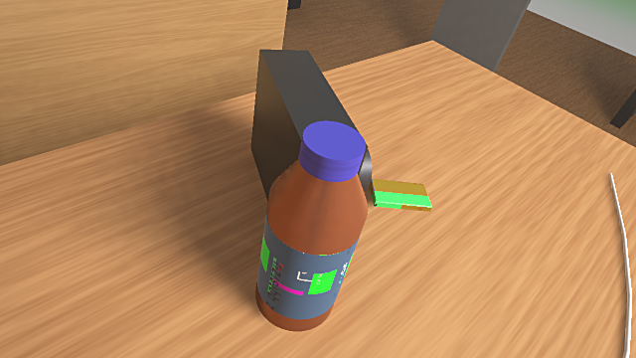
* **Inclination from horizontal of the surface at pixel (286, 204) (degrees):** 62 deg
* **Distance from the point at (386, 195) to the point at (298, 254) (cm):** 17 cm
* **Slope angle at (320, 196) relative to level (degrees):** 62 deg
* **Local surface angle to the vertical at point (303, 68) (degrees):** 90 deg
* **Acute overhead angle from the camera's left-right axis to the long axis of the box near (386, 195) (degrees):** 3 deg
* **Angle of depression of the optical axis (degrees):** 41 deg
